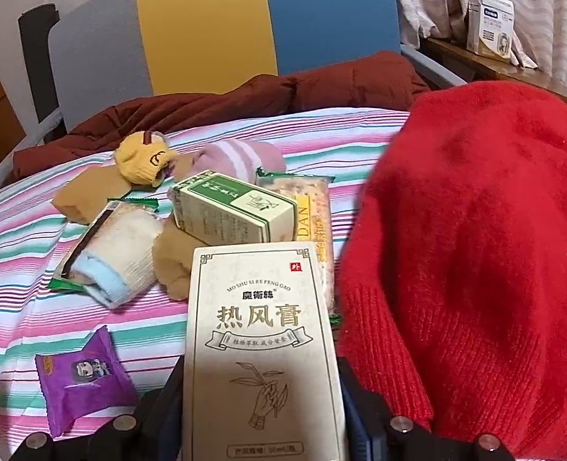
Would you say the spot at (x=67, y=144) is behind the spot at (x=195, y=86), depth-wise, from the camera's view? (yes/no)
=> No.
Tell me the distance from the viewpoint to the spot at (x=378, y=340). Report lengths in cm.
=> 14.3 cm.
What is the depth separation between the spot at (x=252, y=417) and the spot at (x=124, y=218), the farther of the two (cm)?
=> The spot at (x=124, y=218) is 12.9 cm farther back.
